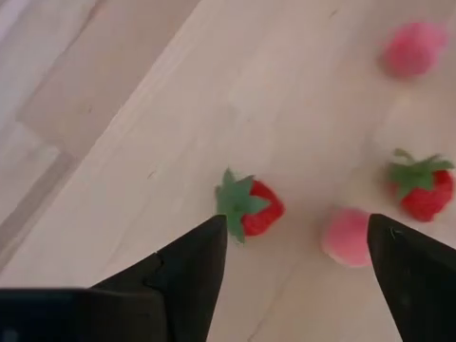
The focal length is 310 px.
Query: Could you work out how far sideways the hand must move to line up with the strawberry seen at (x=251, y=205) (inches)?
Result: left: 0.6 in
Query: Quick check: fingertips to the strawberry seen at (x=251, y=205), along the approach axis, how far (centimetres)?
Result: about 4.9 cm
